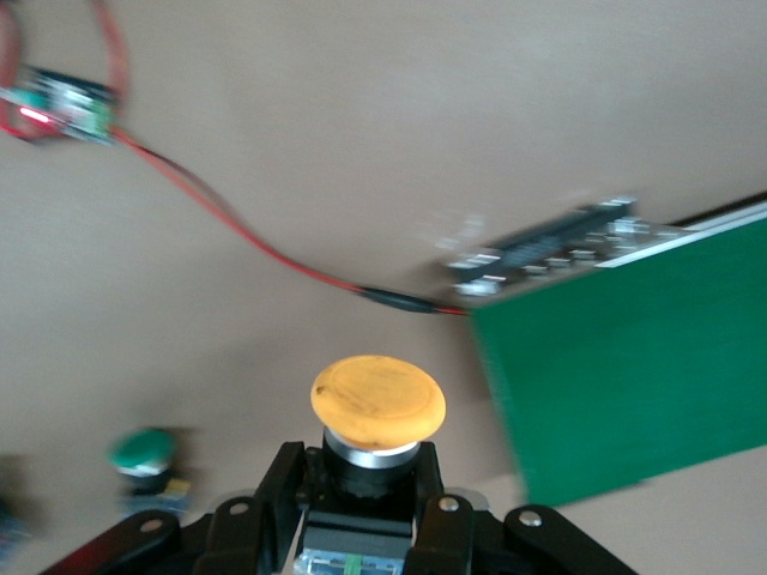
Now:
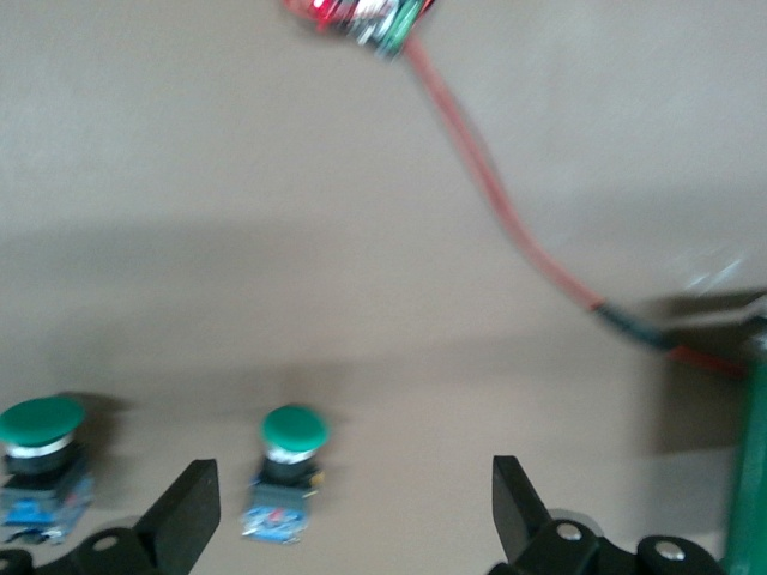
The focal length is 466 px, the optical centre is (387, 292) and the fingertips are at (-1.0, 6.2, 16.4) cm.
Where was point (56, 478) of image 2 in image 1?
out of view
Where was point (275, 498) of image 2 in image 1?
[147, 505]
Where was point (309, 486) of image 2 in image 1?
[168, 491]
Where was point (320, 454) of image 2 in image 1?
[178, 462]
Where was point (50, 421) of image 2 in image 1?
out of view
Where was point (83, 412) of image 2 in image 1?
out of view
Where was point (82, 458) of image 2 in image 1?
[6, 507]
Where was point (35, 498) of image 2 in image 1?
out of view
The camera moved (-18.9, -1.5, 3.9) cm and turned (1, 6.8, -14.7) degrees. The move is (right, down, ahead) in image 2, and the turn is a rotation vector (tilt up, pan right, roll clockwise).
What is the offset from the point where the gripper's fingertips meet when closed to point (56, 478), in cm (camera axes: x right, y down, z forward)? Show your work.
Same point in image 1: out of view, so can't triangulate
Depth by eye ≈ 26.3 cm
Right of the camera ≈ -18.9 cm
Down from the camera ≈ 10.6 cm
Offset = (right, down, depth) - fingertips = (-18.9, 10.6, 26.3) - (-1.0, 6.2, 16.4) = (-17.9, 4.4, 9.9) cm
Would closing now pinch that exact spot? no
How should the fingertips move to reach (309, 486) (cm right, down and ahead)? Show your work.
Same point in image 1: (168, 491)
Lens distortion: small
With the camera's turn undone = (168, 491) rotated by (-1, -6.8, 14.7) degrees = (45, 441)
Disparity in x = 45 - 309 = -264 px
Pixels from centre = 45 - 387 = -342 px
Depth = (focal length · move right - pixels from centre · move ahead) / disparity = (466 · (-18.9) - (-342) · 3.9) / (-264) = (-8807.4 - (-1333.8)) / (-264) = -7473.6 / (-264) = 28.3 cm
Right of the camera = (x - centre x) · depth / focal length = (309 - 387) · 28.3 / 466 = -4.7 cm
Down from the camera = (y - centre y) · depth / focal length = (486 - 292) · 28.3 / 466 = 11.8 cm
Offset = (right, down, depth) - fingertips = (-4.7, 11.8, 28.3) - (-1.0, 6.2, 16.4) = (-3.7, 5.6, 11.9) cm
Would closing now pinch that exact spot? no
